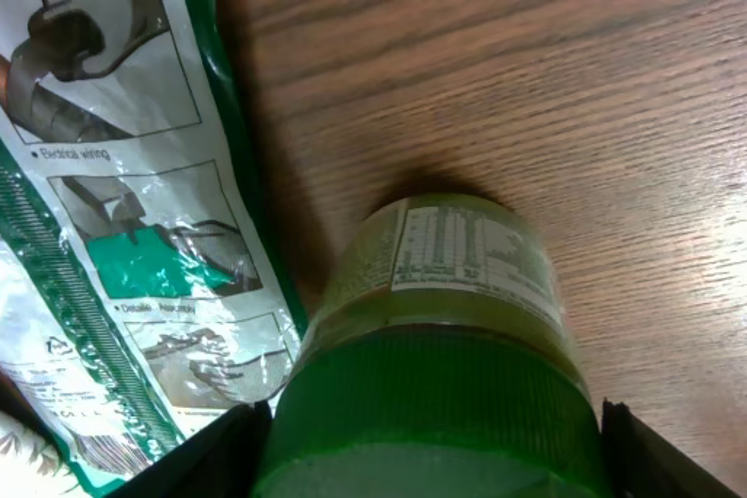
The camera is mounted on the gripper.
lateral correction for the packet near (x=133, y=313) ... left by 8.9 cm
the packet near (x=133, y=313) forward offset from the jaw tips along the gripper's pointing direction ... 5.2 cm
